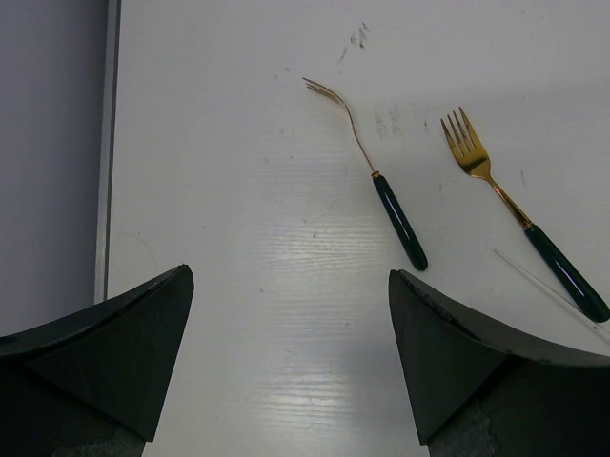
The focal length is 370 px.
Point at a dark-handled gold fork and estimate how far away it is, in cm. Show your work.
Location: (467, 148)
Endpoints: (448, 119), (596, 321)
Apparent size = √((596 - 448)² + (321 - 119)²) = 250 px
True size ≈ 18.8 cm
Depth = focal length × true size / apparent size = 370 × 18.8 / 250 = 27.8 cm
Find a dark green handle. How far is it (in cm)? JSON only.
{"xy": [587, 299], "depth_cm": 27.1}
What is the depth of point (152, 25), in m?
0.376
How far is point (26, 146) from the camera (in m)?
0.329
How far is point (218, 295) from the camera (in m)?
0.327
